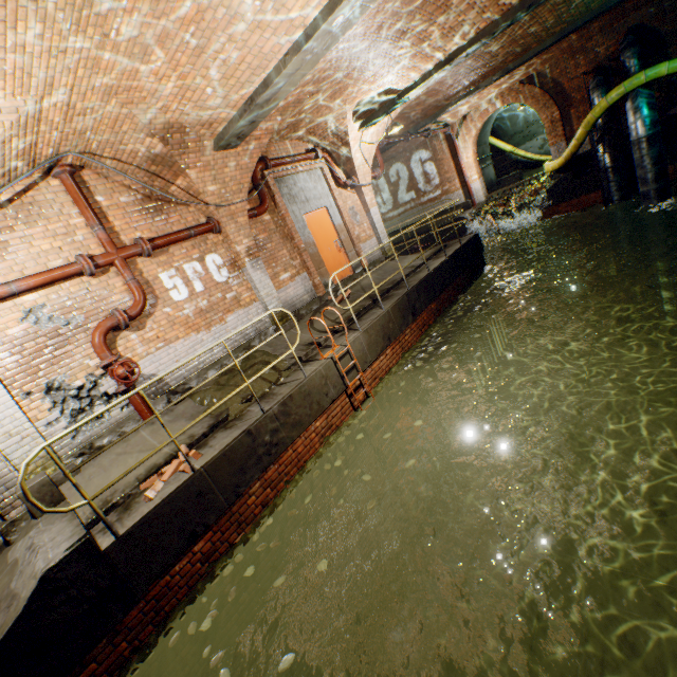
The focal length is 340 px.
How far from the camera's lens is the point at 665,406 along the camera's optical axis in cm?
848

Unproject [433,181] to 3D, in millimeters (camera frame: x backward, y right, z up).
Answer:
(-18688, 5227, 8672)

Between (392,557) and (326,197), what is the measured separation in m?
9.24

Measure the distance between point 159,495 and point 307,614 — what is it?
3.17 m

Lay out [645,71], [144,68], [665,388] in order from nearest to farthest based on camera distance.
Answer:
[144,68]
[665,388]
[645,71]

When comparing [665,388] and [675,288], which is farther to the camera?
[675,288]

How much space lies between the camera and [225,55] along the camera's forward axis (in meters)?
4.44

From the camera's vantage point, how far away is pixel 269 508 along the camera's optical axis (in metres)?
5.08

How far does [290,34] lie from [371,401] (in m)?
5.88

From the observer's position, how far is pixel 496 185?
21.2m

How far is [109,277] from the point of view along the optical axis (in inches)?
235

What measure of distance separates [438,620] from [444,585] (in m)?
0.60

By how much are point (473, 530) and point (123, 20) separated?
32.0 feet

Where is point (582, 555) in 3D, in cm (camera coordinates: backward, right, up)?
(-635, 457, -408)

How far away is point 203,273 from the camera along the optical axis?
716cm

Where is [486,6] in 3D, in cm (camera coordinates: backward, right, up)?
(-648, 283, 635)

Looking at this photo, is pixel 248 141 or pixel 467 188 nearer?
pixel 248 141

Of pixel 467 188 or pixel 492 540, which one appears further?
pixel 467 188

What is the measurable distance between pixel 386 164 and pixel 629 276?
43.5 ft

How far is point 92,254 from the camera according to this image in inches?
229

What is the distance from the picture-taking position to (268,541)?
5055 mm

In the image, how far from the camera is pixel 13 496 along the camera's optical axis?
15.6ft

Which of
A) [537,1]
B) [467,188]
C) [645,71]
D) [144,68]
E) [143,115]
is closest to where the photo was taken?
[144,68]
